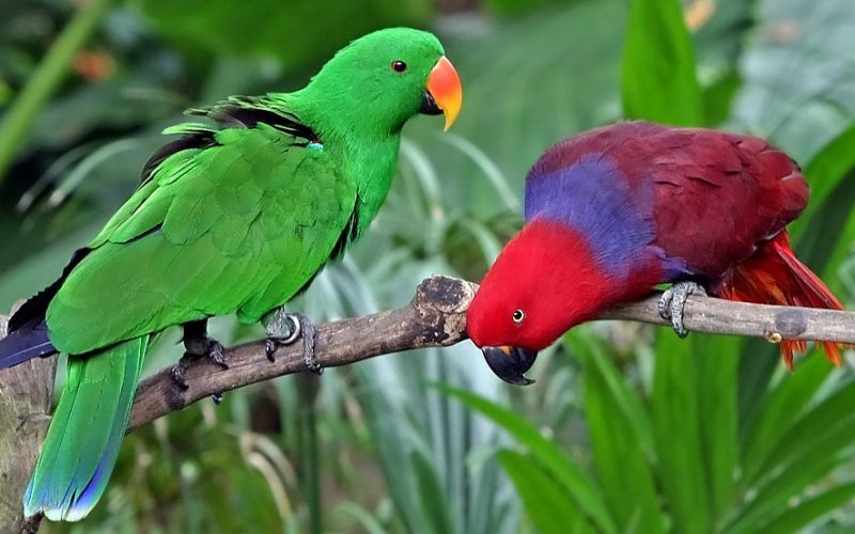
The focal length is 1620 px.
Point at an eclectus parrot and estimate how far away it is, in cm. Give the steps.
Position in the image: (642, 237)
Endpoints: (482, 282), (806, 192)
Apparent size = √((806 − 482)² + (282 − 192)²) = 336 px
Physical size ≈ 19.0 cm
Distance = focal length × physical size / apparent size = 1620 × 19.0 / 336 = 91.6 cm
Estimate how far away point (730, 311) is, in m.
0.804
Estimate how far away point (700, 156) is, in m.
0.927
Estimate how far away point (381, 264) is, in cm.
117.8
